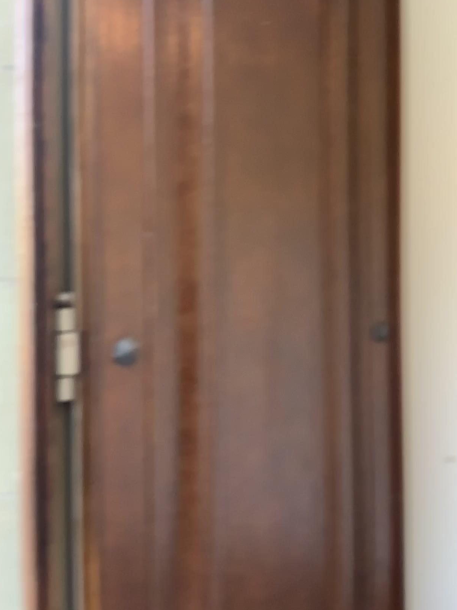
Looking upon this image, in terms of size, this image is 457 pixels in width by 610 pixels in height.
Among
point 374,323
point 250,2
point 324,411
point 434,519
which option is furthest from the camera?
point 434,519

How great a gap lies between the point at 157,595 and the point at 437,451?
1322 mm

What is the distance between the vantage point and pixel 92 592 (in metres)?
1.36

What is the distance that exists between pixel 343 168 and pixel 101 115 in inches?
33.3

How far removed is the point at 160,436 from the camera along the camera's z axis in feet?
4.81

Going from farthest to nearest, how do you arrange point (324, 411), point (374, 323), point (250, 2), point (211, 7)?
point (374, 323), point (324, 411), point (250, 2), point (211, 7)

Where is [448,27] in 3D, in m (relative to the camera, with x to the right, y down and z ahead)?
(0.84, -1.07, 2.32)

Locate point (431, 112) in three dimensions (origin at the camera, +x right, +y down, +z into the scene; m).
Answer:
(0.77, -0.73, 2.31)

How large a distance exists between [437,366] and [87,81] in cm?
167

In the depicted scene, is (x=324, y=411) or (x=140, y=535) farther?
(x=324, y=411)

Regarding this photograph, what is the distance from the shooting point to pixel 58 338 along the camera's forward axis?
1.36 metres

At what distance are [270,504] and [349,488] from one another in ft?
1.12

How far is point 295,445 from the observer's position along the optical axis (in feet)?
5.80

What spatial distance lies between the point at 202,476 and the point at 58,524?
1.15 feet

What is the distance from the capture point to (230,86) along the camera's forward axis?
1.59m

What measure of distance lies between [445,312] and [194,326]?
4.11 ft

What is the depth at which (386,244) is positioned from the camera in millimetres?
2022

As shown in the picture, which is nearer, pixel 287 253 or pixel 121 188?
pixel 121 188

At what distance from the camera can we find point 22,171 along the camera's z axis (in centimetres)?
128

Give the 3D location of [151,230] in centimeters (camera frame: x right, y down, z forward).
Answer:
(-18, -18, 144)

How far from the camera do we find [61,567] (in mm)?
1379

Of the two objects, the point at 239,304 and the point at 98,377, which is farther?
the point at 239,304

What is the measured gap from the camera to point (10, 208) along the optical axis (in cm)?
140
